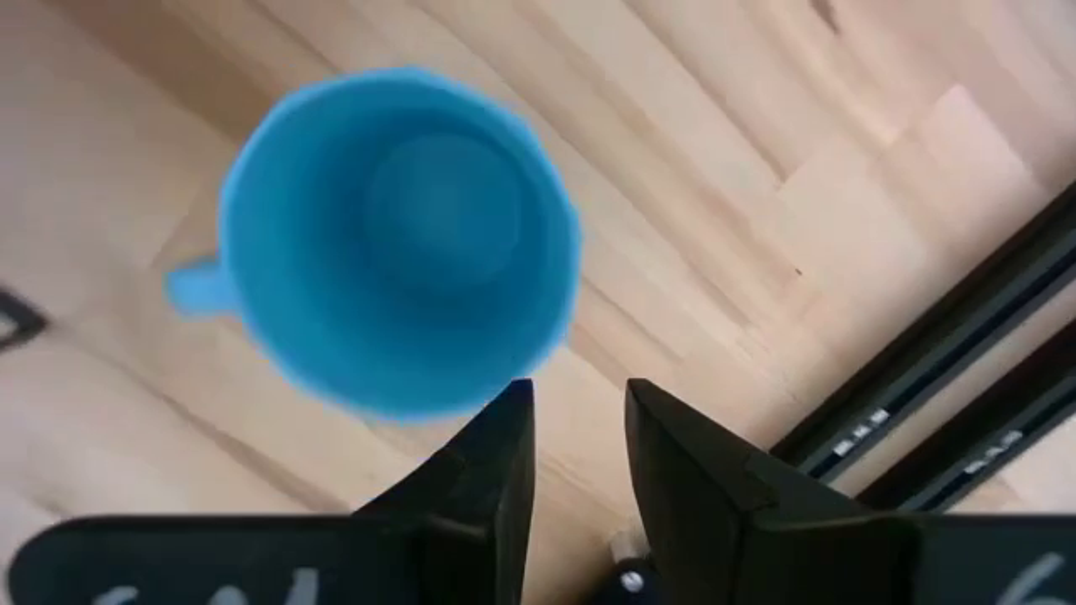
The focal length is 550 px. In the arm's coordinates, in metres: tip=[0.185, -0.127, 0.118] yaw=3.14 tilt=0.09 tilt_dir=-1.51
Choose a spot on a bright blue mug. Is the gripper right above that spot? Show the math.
Bright blue mug: pixel (400, 236)
Spot straight below the gripper: (560, 268)
Error right in the picture ≈ -0.067 m
Error up in the picture ≈ 0.015 m
Picture right, in the arm's axes = (cos(yaw), sin(yaw)) = (cos(3.14), sin(3.14)) = (-1.000, 0.002)
Picture up, in the arm's axes = (-sin(yaw), cos(yaw)) = (-0.002, -1.000)
Move = error right × picture right + error up × picture up = -0.067 × (-1.000, 0.002) + 0.015 × (-0.002, -1.000) = (0.067, -0.015) m
Goal = tip + move = (0.185, -0.127) + (0.067, -0.015) = (0.252, -0.142) m
Distance to move = √(0.067² + (-0.015)²) = 0.069 m
Lined up (within 0.02 m)? 0.069 ≥ 0.02, so no
